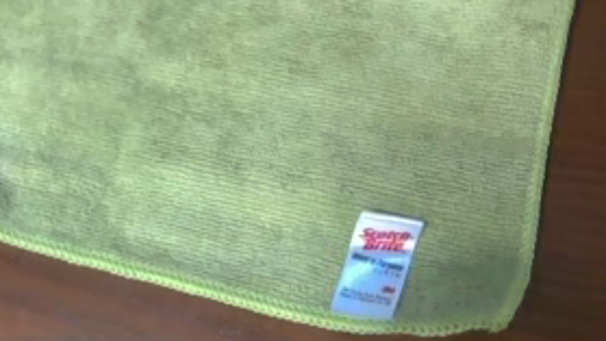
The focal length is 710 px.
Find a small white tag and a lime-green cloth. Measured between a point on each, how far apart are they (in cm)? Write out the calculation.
Small white tag: pixel (387, 233), depth ≈ 23.7 cm
Lime-green cloth: pixel (170, 51), depth ≈ 26.6 cm
Gap across the image ≈ 10.4 cm
Depth gap = 26.6 − 23.7 = 2.9 cm
Straight-line distance = √(gap across the image² + depth gap²) = √(10.4² + 2.9²) = 10.8 cm
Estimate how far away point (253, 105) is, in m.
0.255
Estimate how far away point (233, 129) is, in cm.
25.4
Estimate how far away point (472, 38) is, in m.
0.251
